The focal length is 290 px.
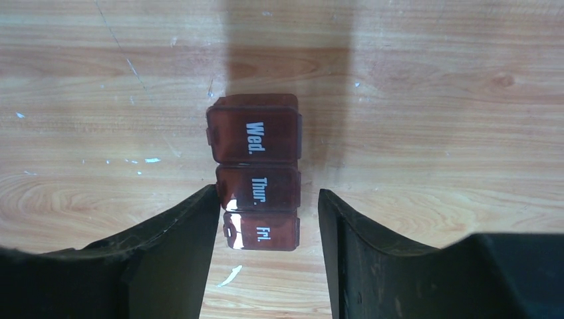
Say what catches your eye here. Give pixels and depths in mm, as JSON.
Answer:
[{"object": "containers", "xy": [256, 173], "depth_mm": 125}]

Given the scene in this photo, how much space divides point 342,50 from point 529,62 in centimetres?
8.0

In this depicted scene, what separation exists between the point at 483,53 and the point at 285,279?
0.591ft

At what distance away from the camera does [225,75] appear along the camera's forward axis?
0.131 metres

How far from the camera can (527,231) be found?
0.562 ft

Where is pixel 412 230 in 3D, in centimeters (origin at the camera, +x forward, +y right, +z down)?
(17.6, 8.2, 4.5)

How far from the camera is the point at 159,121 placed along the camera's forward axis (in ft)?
0.479

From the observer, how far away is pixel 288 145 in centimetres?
11.8

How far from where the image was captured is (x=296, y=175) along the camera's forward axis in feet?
0.416

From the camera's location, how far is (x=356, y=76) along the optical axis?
0.421 ft

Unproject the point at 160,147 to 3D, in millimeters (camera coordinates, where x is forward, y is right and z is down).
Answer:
(154, -64, -6)

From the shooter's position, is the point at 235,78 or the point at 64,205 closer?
the point at 235,78

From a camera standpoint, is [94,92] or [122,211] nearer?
[94,92]

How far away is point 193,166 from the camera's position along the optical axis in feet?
0.524

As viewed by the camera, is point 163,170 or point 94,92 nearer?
point 94,92

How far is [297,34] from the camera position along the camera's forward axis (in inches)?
4.74

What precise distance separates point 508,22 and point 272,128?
0.104 meters

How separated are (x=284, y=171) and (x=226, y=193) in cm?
3.0
